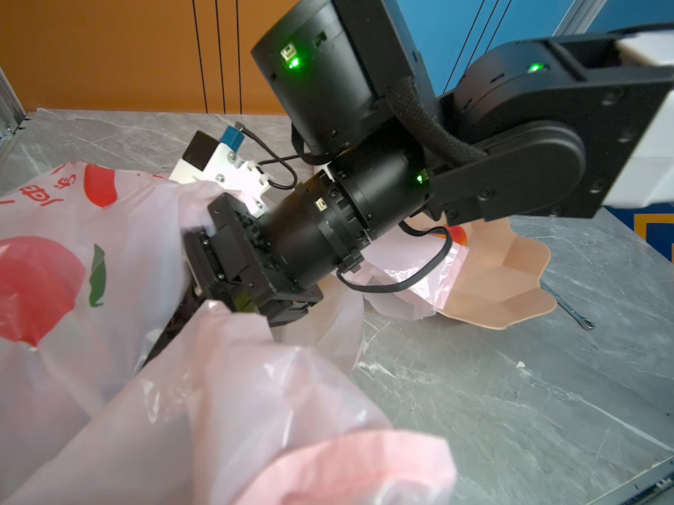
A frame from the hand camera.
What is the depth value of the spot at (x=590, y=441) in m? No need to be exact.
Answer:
0.33
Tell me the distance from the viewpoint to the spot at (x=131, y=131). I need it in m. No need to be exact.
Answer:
0.48
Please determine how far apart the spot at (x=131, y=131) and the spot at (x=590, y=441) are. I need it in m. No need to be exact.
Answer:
0.77
